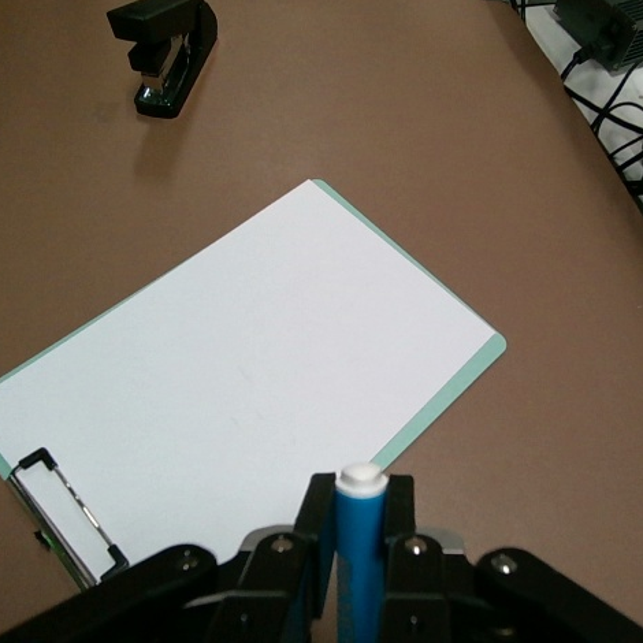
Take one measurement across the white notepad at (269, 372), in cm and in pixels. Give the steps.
True size ≈ 28.2 cm
Opposite edges: (80, 495), (426, 272)
Apparent size = √((426 - 80)² + (495 - 272)²) = 412 px
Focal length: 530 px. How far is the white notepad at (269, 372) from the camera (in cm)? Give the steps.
Distance = focal length × true size / apparent size = 530 × 28.2 / 412 = 36.3 cm
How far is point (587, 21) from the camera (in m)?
0.590
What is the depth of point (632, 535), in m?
0.345
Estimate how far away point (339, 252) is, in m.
0.429
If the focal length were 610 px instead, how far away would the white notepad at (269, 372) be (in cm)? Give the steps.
Distance = focal length × true size / apparent size = 610 × 28.2 / 412 = 41.8 cm
